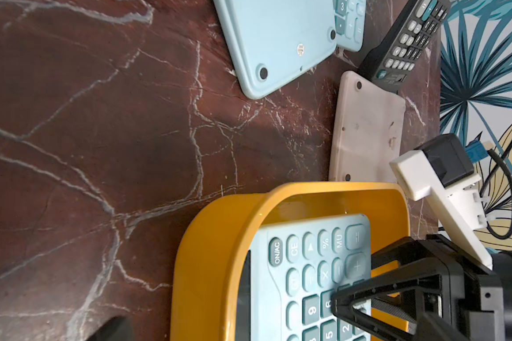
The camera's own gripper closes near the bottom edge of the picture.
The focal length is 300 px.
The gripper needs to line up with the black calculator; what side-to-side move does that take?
13.4 centimetres to the right.

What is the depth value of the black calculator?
35.0 centimetres.

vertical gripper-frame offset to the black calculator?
2.4 centimetres up.

